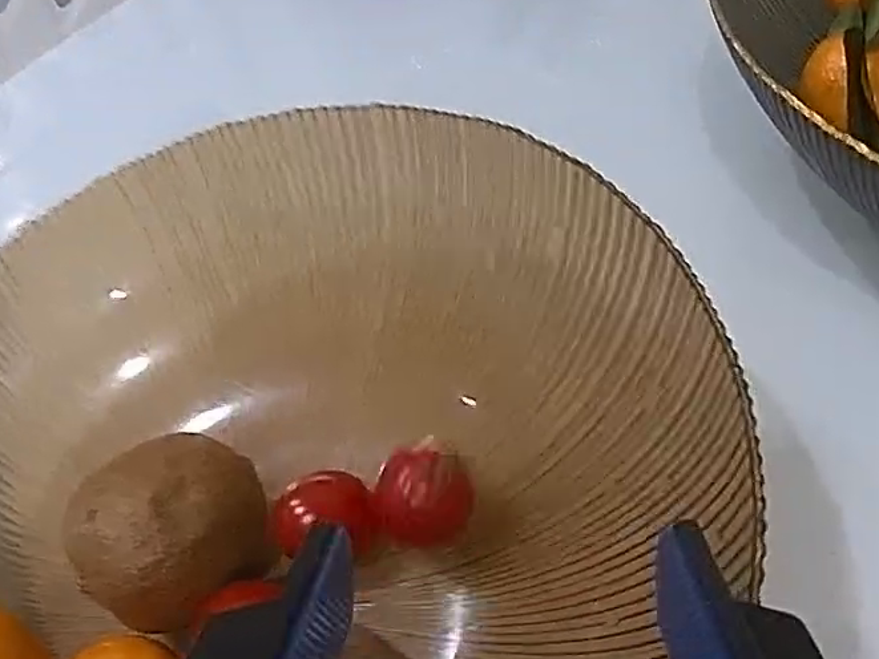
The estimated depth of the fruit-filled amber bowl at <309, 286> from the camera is 10.3 inches.
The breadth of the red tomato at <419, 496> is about 1.0 inches.
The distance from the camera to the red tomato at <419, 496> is 8.1 inches.
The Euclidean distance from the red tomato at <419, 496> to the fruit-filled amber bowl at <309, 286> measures 3.6 inches.
